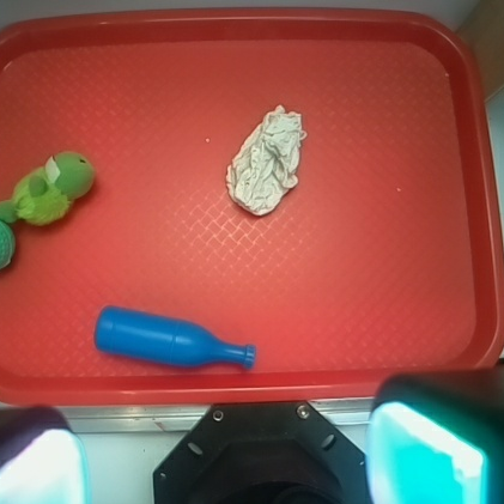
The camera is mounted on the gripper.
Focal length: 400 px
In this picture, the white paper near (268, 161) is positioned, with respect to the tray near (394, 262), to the left.
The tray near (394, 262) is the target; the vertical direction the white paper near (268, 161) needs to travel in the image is down.
